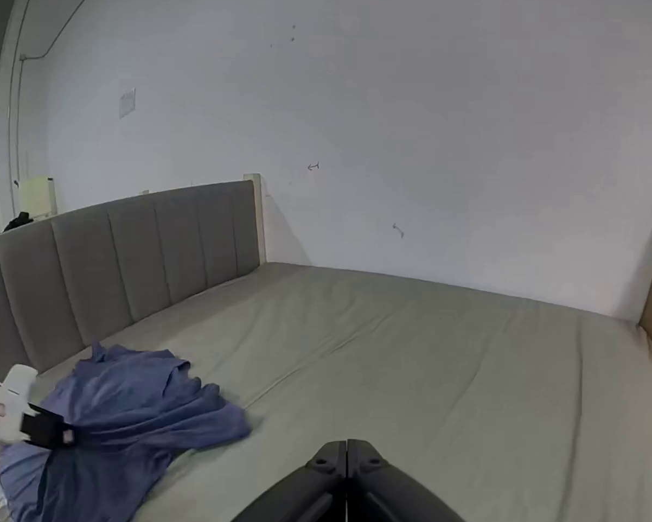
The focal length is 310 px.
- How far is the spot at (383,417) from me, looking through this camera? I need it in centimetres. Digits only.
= 42.0
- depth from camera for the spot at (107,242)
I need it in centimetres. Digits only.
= 71.2
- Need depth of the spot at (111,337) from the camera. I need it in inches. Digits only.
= 27.9
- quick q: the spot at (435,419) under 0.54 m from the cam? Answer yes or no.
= yes
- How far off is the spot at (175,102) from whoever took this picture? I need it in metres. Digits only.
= 1.418
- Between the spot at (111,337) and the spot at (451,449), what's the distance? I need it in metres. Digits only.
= 0.858
